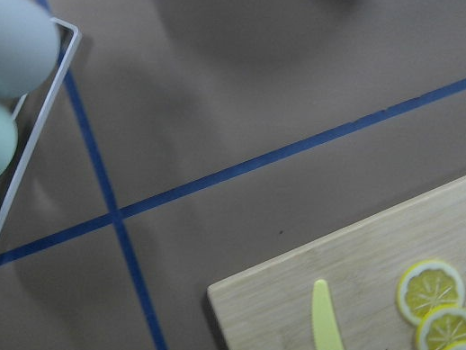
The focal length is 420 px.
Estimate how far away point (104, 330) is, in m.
0.38
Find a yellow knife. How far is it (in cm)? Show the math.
Location: (329, 349)
Edges: (312, 326), (335, 320)
Size in pixels = √((335 − 312)² + (326 − 320)²) = 24 px
Actual size ≈ 2.1 cm
Depth = focal length × actual size / size in pixels = 420 × 2.1 / 24 = 36.8 cm
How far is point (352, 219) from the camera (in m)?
0.39
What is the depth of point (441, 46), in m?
0.40
